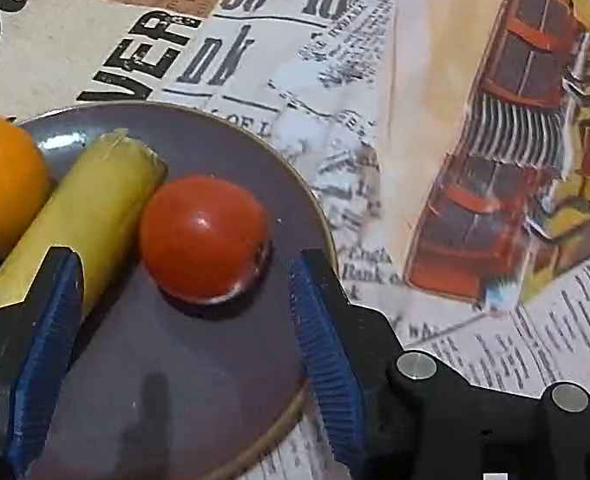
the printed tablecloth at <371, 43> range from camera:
29.7 centimetres
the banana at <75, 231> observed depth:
18.6 centimetres
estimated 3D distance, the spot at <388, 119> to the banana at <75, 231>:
16.1 centimetres
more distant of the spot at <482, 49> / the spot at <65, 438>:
the spot at <482, 49>
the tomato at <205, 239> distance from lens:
17.9 centimetres
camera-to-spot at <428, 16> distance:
30.5 centimetres
